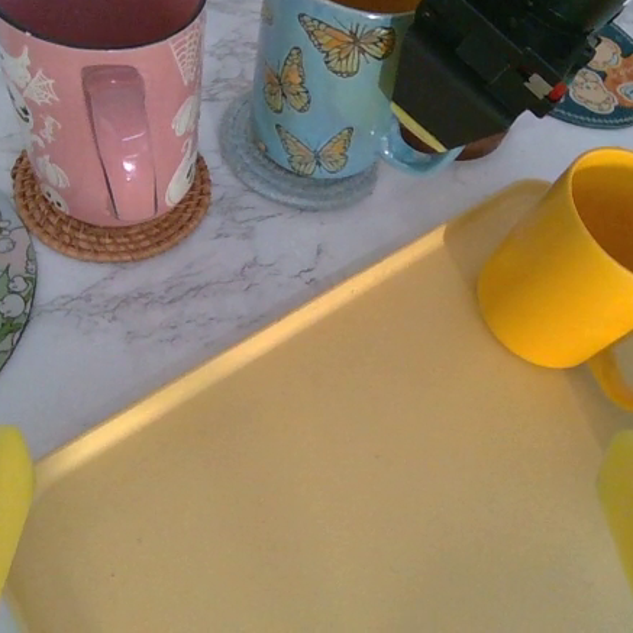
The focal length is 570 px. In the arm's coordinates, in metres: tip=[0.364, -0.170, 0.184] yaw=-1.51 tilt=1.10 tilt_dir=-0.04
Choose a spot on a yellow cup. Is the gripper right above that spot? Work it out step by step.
Yellow cup: at (622, 242)
Where the gripper would land: (230, 566)
Offset right in the picture ≈ 0.191 m
Offset up in the picture ≈ 0.160 m
Picture right, in the arm's axes = (cos(yaw), sin(yaw)) = (cos(-1.51), sin(-1.51)) = (0.061, -0.998)
Picture up, in the arm's axes = (-sin(yaw), cos(yaw)) = (0.998, 0.061)
Move = offset right * picture right + offset up * picture up = 0.191 * (0.061, -0.998) + 0.160 * (0.998, 0.061) = (0.171, -0.181) m
Target = tip + move = (0.364, -0.170) + (0.171, -0.181) = (0.535, -0.351) m
Distance to move = sqrt(0.171^2 + (-0.181)^2) = 0.249 m
Lined up (within 0.02 m)? 0.249 >= 0.02, so no
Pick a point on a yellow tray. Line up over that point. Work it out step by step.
Yellow tray: at (364, 470)
Where the gripper would land: (230, 566)
Offset right in the picture ≈ 0.059 m
Offset up in the picture ≈ 0.044 m
Picture right, in the arm's axes = (cos(yaw), sin(yaw)) = (cos(-1.51), sin(-1.51)) = (0.061, -0.998)
Picture up, in the arm's axes = (-sin(yaw), cos(yaw)) = (0.998, 0.061)
Move = offset right * picture right + offset up * picture up = 0.059 * (0.061, -0.998) + 0.044 * (0.998, 0.061) = (0.048, -0.056) m
Target = tip + move = (0.364, -0.170) + (0.048, -0.056) = (0.412, -0.226) m
Distance to move = sqrt(0.048^2 + (-0.056)^2) = 0.074 m
Lined up already (within 0.02 m)? 0.074 >= 0.02, so no
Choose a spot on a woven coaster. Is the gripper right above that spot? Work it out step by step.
Woven coaster: at (81, 241)
Where the gripper would land: (230, 566)
Offset right in the picture ≈ -0.093 m
Offset up in the picture ≈ 0.149 m
Picture right, in the arm's axes = (cos(yaw), sin(yaw)) = (cos(-1.51), sin(-1.51)) = (0.061, -0.998)
Picture up, in the arm's axes = (-sin(yaw), cos(yaw)) = (0.998, 0.061)
Move = offset right * picture right + offset up * picture up = -0.093 * (0.061, -0.998) + 0.149 * (0.998, 0.061) = (0.143, 0.102) m
Target = tip + move = (0.364, -0.170) + (0.143, 0.102) = (0.507, -0.068) m
Distance to move = sqrt(0.143^2 + 0.102^2) = 0.176 m
Lined up (within 0.02 m)? 0.176 >= 0.02, so no
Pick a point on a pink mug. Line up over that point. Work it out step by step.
Pink mug: at (97, 18)
Where the gripper would land: (230, 566)
Offset right in the picture ≈ -0.093 m
Offset up in the picture ≈ 0.222 m
Picture right, in the arm's axes = (cos(yaw), sin(yaw)) = (cos(-1.51), sin(-1.51)) = (0.061, -0.998)
Picture up, in the arm's axes = (-sin(yaw), cos(yaw)) = (0.998, 0.061)
Move = offset right * picture right + offset up * picture up = -0.093 * (0.061, -0.998) + 0.222 * (0.998, 0.061) = (0.216, 0.106) m
Target = tip + move = (0.364, -0.170) + (0.216, 0.106) = (0.580, -0.064) m
Distance to move = sqrt(0.216^2 + 0.106^2) = 0.241 m
Lined up already (within 0.02 m)? 0.241 >= 0.02, so no
